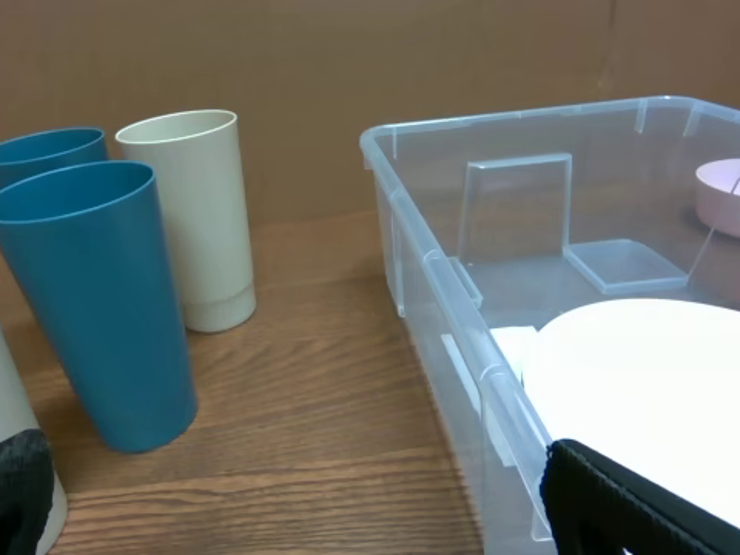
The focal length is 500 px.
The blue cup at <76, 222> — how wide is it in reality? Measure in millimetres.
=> 74 millimeters
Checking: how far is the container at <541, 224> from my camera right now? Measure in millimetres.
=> 463 millimeters
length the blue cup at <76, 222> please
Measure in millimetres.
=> 179 millimeters
